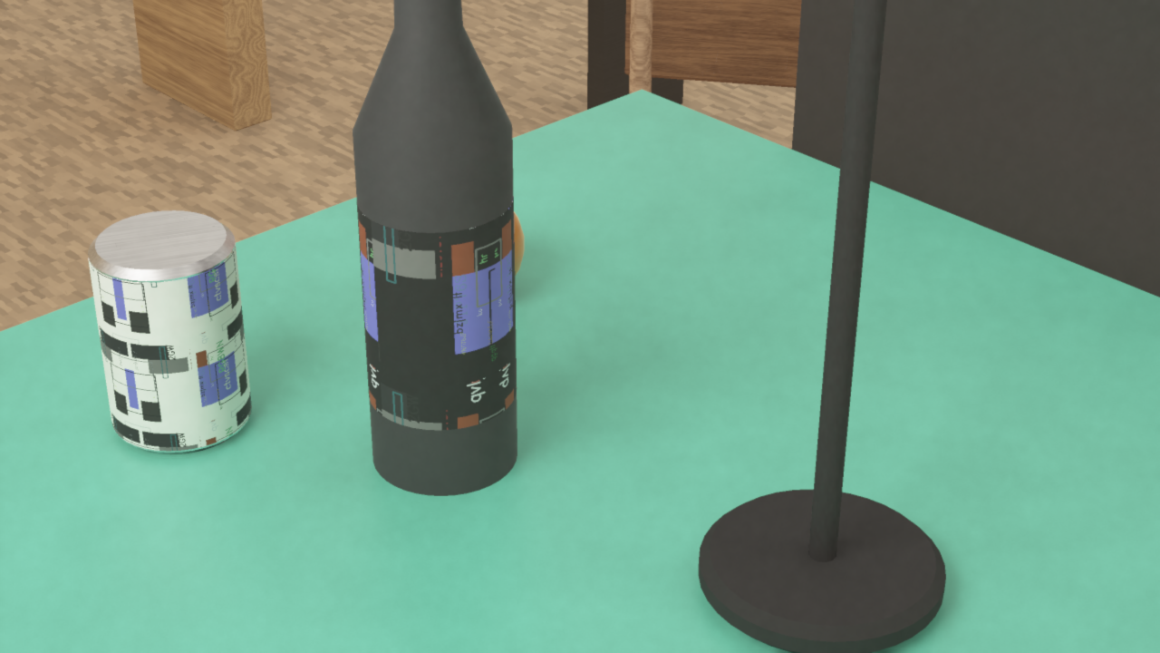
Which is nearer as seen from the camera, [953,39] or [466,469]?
[466,469]

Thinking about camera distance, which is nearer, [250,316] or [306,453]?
[306,453]

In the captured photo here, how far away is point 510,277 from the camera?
0.914 meters

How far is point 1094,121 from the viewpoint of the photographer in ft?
4.450

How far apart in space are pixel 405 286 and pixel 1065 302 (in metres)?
0.444

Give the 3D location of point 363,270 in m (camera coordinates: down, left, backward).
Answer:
(-0.027, 0.105, -0.908)

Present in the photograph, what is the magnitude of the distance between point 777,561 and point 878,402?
18.4 cm

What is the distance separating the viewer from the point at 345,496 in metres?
0.947

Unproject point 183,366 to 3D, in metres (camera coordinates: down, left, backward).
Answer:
(0.021, 0.202, -0.949)

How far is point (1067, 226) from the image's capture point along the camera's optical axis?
1.406 m

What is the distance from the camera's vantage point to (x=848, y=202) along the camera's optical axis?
0.785 metres

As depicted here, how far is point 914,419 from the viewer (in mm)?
1011

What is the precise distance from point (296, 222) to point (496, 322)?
1.113ft

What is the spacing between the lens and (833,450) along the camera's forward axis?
33.09 inches

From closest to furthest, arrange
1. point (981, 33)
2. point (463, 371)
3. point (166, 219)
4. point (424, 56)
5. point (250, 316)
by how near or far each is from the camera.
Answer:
point (424, 56) → point (463, 371) → point (166, 219) → point (250, 316) → point (981, 33)

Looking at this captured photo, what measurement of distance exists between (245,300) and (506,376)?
253 millimetres

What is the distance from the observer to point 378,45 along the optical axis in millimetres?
3978
